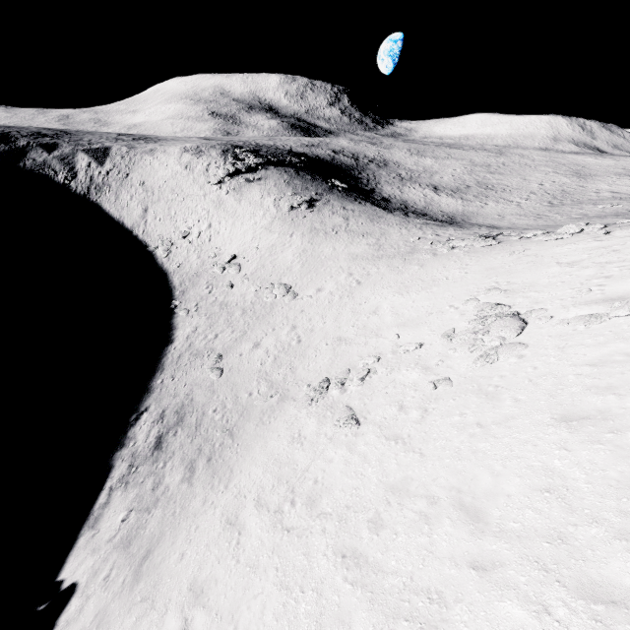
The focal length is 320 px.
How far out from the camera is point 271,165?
5109 centimetres

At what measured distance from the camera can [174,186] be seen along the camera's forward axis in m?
46.8

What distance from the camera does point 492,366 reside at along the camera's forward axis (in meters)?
11.7

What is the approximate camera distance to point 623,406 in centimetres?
752

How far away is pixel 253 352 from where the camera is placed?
2436 centimetres

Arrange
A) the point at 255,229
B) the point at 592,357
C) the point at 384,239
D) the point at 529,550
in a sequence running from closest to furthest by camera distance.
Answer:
1. the point at 529,550
2. the point at 592,357
3. the point at 384,239
4. the point at 255,229

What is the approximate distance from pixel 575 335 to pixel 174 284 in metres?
36.8

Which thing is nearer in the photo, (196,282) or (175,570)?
(175,570)

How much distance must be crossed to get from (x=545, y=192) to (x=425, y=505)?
65.0 m

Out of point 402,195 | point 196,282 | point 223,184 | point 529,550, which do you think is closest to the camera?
point 529,550

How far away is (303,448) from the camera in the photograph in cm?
1348

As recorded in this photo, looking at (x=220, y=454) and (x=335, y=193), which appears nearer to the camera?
(x=220, y=454)

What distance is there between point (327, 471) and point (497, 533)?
6.08 m

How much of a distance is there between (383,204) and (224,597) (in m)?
48.9

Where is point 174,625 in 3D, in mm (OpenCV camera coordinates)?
(-3757, 8319, 8438)

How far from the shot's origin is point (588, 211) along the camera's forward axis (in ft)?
136

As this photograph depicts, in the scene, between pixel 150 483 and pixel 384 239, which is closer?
pixel 150 483

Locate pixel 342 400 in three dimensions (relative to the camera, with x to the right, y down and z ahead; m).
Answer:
(1.33, 4.17, 15.42)

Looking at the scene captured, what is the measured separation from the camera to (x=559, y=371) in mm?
9602

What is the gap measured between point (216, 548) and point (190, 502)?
316 cm

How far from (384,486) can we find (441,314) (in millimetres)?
11070

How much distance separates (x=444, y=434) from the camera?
10.2 meters

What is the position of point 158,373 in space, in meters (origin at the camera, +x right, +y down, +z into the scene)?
(-12.07, 4.53, 24.36)
